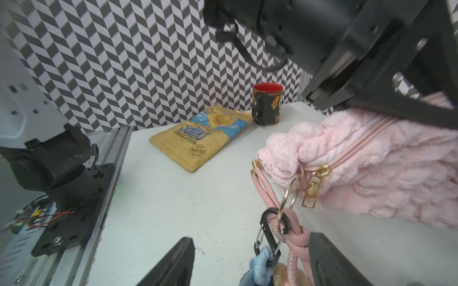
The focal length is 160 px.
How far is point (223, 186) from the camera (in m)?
0.34
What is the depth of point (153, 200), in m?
0.32
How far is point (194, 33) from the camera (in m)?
0.47
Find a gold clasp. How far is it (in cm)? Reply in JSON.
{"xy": [317, 176], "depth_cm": 13.3}
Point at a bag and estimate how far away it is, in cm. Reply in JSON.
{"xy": [194, 139], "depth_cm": 44.1}
